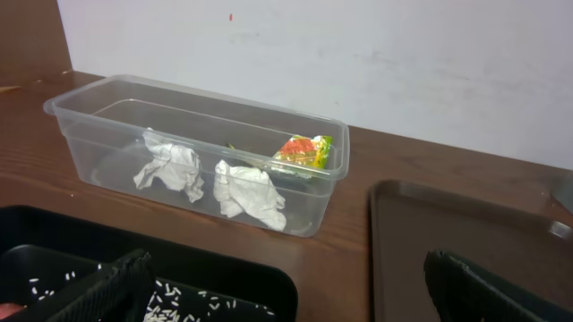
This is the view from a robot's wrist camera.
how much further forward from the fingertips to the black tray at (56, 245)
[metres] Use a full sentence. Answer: The axial distance from the jaws to the black tray at (56, 245) is 0.127 m.
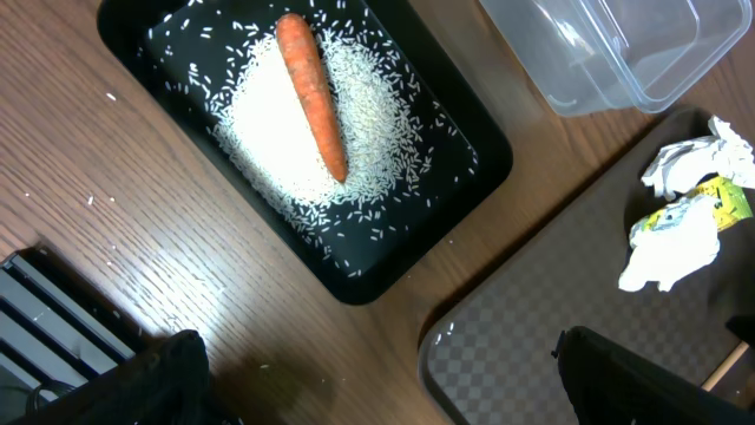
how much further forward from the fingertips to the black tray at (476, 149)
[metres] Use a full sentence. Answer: The axial distance from the jaws to the black tray at (476, 149) is 0.262 m.
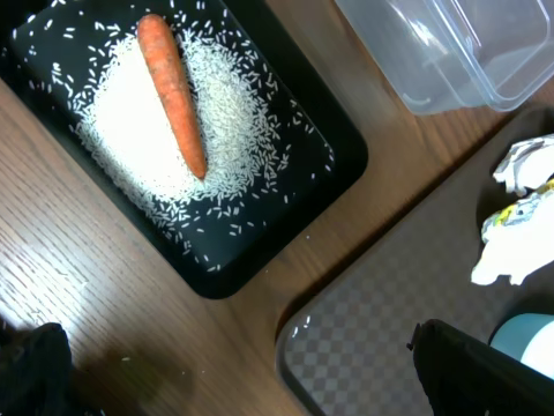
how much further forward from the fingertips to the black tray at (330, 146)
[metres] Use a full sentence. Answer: The axial distance from the jaws to the black tray at (330, 146) is 0.264 m.
